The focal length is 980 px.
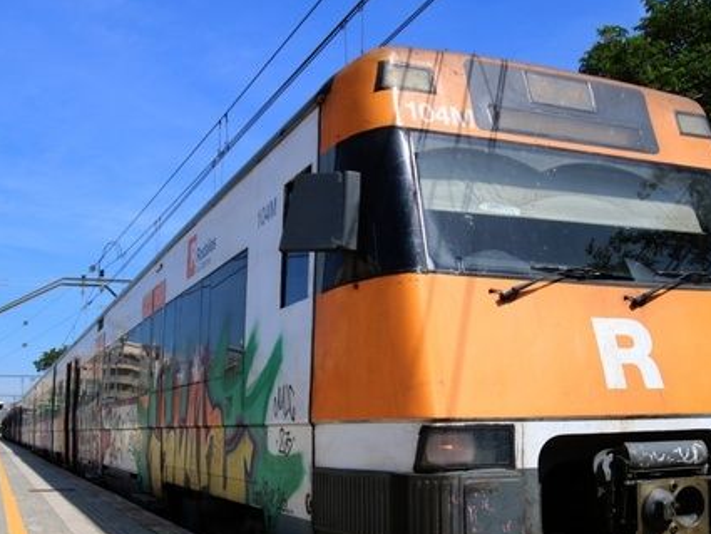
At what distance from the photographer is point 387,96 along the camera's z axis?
5.29 meters

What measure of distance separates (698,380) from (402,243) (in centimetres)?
180

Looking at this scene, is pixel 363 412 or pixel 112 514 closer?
pixel 363 412

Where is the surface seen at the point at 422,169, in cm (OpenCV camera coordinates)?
(35, -51, 518)

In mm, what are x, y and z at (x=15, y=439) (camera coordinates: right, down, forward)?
(-19146, 9731, 56178)

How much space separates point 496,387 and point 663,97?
261 cm

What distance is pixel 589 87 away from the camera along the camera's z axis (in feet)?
19.5

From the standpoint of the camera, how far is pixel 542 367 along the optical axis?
4.90 meters

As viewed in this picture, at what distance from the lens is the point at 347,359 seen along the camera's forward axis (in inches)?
205

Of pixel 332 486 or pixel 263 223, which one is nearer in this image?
pixel 332 486

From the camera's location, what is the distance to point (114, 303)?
15727 mm

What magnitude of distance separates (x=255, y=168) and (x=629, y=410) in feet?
11.5

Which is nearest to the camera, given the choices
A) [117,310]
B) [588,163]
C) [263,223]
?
[588,163]

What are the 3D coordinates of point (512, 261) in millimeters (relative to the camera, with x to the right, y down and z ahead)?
(826, -26, 5144)

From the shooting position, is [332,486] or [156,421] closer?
[332,486]

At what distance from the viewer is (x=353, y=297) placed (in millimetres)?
5198

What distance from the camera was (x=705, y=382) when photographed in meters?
5.27

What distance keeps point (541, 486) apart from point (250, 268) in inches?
119

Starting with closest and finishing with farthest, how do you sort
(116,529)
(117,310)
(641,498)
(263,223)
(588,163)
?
(641,498) < (588,163) < (263,223) < (116,529) < (117,310)

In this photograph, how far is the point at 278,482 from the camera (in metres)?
6.11

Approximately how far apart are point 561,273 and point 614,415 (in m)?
0.79

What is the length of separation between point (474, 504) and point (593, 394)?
0.93m

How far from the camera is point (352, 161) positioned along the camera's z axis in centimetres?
540
